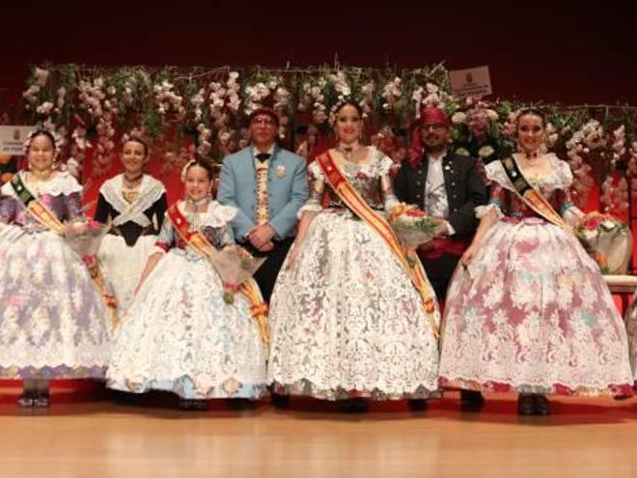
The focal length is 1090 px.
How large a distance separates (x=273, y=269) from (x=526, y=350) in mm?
1595

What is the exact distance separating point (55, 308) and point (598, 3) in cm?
507

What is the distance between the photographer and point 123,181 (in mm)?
6217

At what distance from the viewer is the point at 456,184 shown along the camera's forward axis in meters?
5.72

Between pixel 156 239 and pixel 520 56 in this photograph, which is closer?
pixel 156 239

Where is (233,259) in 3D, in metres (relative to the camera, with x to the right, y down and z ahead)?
(-0.42, 0.10, 5.32)

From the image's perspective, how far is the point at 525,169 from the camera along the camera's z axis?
5.44 m

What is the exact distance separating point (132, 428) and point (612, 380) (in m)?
2.16

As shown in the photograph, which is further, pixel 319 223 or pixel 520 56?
pixel 520 56

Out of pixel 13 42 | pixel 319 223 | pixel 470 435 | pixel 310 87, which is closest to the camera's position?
pixel 470 435

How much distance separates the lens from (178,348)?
5.20 metres

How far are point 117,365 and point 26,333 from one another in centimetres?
47

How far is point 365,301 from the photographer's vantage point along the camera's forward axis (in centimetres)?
513

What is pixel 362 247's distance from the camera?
5.27 m

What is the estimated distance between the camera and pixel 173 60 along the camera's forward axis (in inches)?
322

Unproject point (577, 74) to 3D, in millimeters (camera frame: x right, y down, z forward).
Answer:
(1983, -1255, 8393)

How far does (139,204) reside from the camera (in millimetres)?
6112

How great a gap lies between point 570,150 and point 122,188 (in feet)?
9.35

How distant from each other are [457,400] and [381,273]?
1105 mm

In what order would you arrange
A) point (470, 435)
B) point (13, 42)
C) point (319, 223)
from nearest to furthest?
point (470, 435) → point (319, 223) → point (13, 42)

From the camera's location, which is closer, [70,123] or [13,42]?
[70,123]

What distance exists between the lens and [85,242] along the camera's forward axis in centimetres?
551

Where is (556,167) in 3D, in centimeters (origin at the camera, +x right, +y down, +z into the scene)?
(119, -36, 547)
